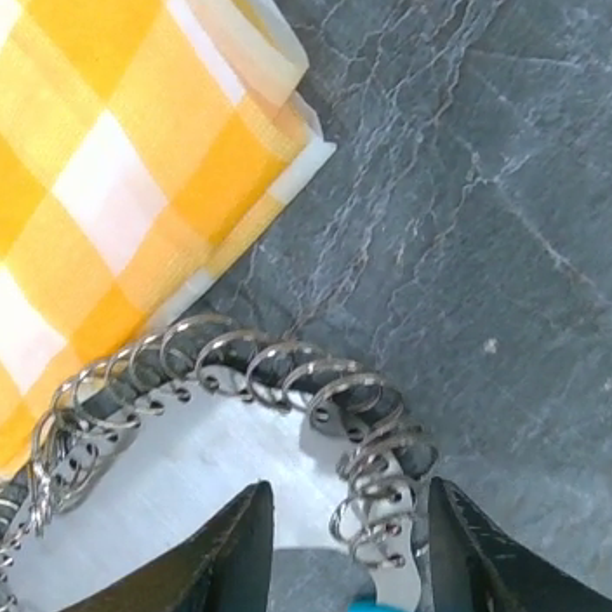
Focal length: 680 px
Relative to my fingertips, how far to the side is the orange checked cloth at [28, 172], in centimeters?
Taken left-right from the claw, the orange checked cloth is located 7.4 cm left.
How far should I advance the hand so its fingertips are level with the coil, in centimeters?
Looking down the gripper's axis, the fingertips are behind the coil by 3.9 cm.
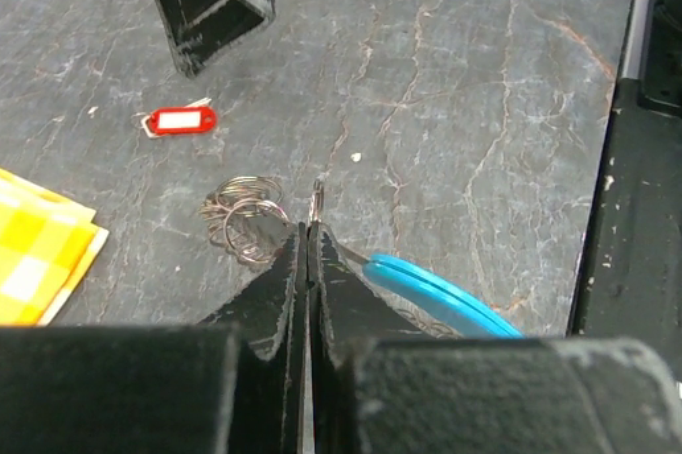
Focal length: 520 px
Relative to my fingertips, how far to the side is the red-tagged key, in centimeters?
Taken left-right from the claw, the red-tagged key is located 9.7 cm left.
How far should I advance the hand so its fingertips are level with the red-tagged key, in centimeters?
Looking down the gripper's axis, the fingertips are behind the red-tagged key by 18.6 cm.
